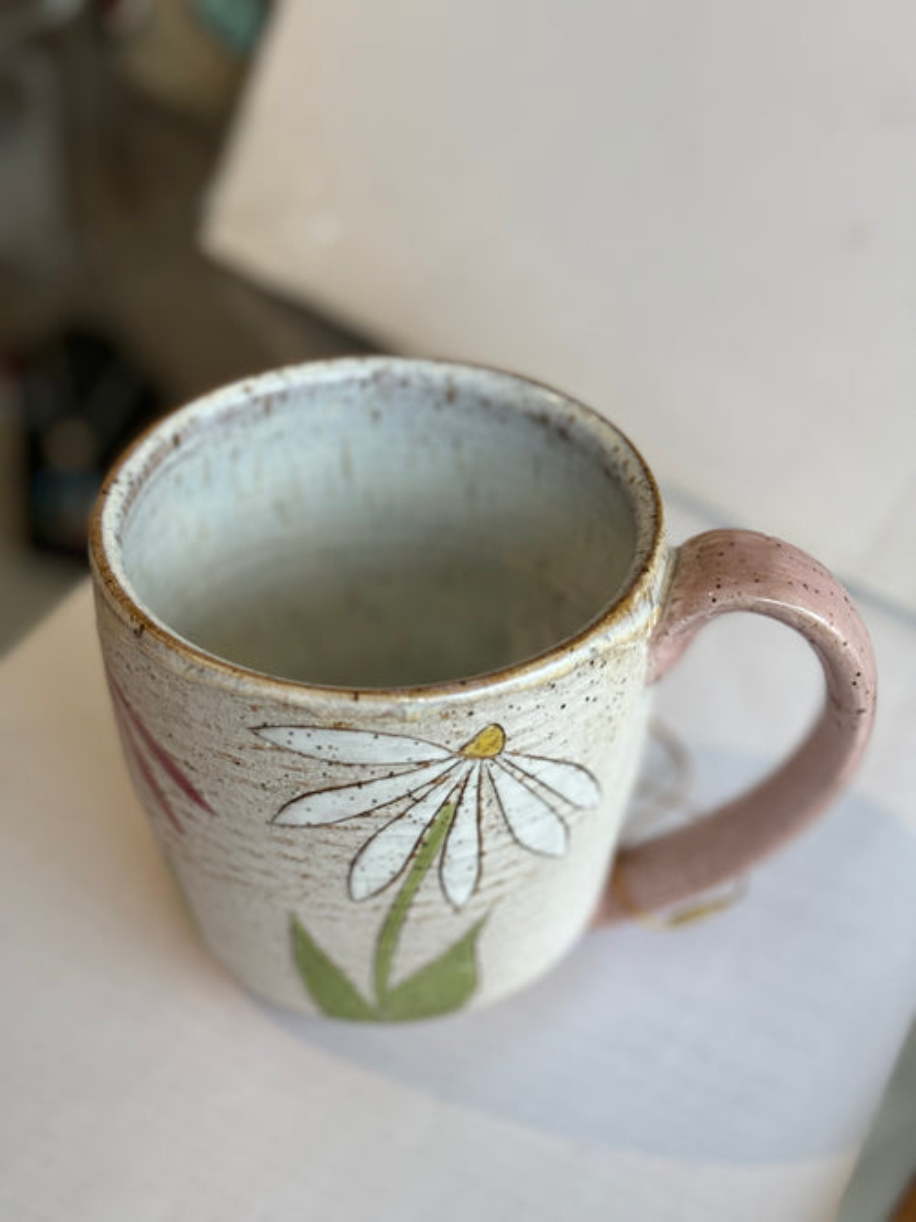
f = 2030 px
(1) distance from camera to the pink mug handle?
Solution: 34.6 cm
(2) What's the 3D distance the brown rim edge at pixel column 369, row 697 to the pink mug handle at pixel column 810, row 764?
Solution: 9.1 cm
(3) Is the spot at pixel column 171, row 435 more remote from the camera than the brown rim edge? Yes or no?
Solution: yes
